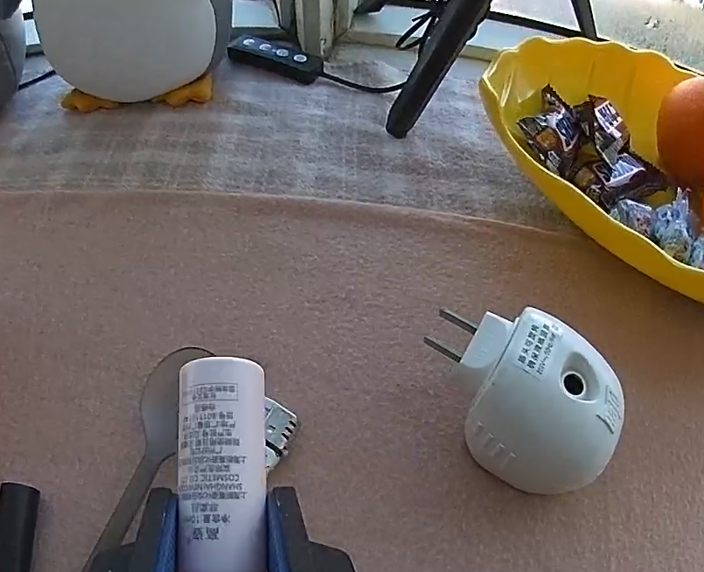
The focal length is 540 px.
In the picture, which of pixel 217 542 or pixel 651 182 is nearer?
pixel 217 542

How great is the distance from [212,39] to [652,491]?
33.4 cm

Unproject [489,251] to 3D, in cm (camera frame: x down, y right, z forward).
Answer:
(-1.8, 6.9, 26.4)

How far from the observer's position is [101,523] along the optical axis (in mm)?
170

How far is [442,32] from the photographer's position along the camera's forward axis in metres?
0.28

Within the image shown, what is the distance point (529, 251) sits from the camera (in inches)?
10.50

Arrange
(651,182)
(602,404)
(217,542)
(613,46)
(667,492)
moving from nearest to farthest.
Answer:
(217,542) < (602,404) < (667,492) < (651,182) < (613,46)

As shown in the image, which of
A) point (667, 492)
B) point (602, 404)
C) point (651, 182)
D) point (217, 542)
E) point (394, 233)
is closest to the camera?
point (217, 542)

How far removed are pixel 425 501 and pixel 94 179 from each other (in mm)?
242

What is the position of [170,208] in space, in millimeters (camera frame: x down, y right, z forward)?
(-41, -91, 265)

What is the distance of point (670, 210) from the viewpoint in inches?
10.35

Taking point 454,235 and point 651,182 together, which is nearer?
point 454,235

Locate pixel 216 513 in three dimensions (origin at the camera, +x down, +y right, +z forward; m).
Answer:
(0.045, -0.026, 0.098)

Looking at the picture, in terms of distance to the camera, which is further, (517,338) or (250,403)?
(517,338)

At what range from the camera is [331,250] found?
25.5 centimetres

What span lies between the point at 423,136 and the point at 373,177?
5.2 cm

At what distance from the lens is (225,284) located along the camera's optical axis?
239 mm

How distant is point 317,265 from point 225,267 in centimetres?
4.2

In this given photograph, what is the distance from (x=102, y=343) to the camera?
0.708ft

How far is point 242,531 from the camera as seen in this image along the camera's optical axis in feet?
0.32

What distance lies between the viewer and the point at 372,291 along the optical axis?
0.798 feet

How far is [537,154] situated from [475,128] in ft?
0.23

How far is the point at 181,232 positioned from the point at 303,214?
2.39 inches
